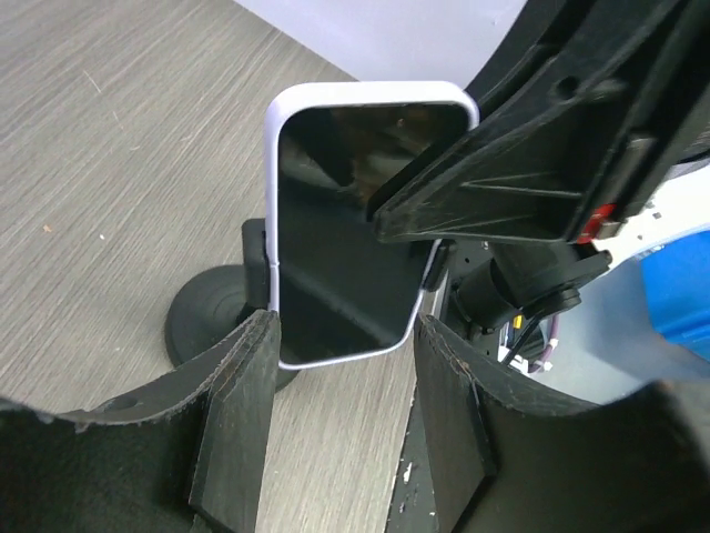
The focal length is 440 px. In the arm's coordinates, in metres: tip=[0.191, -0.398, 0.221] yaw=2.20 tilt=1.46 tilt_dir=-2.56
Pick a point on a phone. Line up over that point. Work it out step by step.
Phone: at (346, 293)
Going straight down, the gripper lands at: (229, 439)
Error right in the image ~ 0.015 m
Error up in the image ~ 0.032 m
Image right, in the arm's axes = (cos(yaw), sin(yaw)) = (cos(2.20), sin(2.20)) = (-0.589, 0.808)
Image up, in the arm's axes = (-sin(yaw), cos(yaw)) = (-0.808, -0.589)
Move = error right * image right + error up * image up = 0.015 * (-0.589, 0.808) + 0.032 * (-0.808, -0.589) = (-0.035, -0.007) m
Target = tip + move = (0.191, -0.398) + (-0.035, -0.007) = (0.156, -0.405) m
Length of the move = sqrt((-0.035)**2 + (-0.007)**2) = 0.036 m
Lined up before the move (within 0.02 m)? 0.036 >= 0.02, so no
